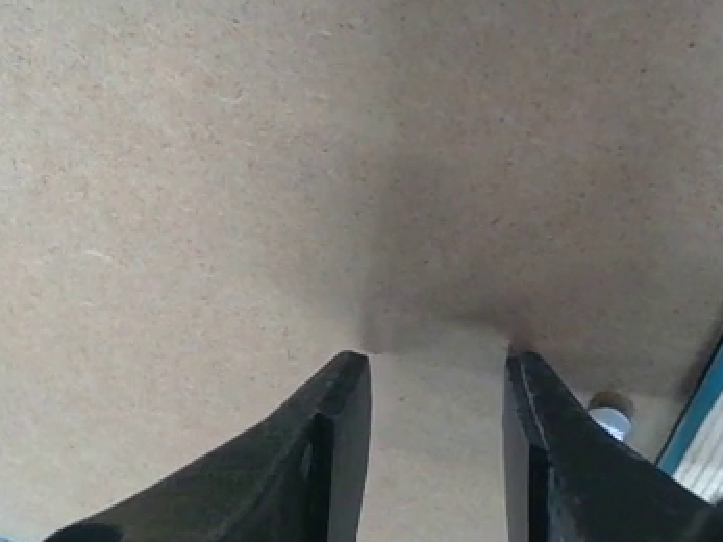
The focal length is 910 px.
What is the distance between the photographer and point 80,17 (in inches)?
5.65

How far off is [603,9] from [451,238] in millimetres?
47

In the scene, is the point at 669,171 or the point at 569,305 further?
the point at 569,305

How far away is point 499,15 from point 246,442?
0.064 m

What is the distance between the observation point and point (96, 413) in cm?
21.4

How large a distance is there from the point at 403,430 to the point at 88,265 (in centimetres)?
6.9

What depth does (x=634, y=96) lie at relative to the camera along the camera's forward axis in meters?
0.120

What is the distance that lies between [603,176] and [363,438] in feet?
0.202

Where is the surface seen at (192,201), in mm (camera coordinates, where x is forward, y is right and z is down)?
(161, -28, -12)

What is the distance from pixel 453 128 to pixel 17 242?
9.6cm

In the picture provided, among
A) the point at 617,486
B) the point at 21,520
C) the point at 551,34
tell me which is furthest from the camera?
the point at 21,520

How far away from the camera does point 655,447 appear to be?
0.529 feet

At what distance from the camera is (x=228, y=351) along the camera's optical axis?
0.183 m

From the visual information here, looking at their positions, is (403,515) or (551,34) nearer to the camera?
(551,34)

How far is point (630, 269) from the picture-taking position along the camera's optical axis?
0.454 ft

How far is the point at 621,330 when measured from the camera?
14.7 centimetres

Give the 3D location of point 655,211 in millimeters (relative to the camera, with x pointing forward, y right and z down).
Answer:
(130, 44, -9)

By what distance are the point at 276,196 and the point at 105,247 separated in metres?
0.041

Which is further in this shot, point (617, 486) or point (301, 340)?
point (301, 340)

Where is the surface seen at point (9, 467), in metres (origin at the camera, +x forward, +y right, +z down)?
(0.244, -0.089, 0.050)

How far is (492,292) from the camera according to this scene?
15.1 cm

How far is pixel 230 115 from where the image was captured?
14.6 cm

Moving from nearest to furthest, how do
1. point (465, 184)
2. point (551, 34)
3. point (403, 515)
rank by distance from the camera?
point (551, 34) < point (465, 184) < point (403, 515)
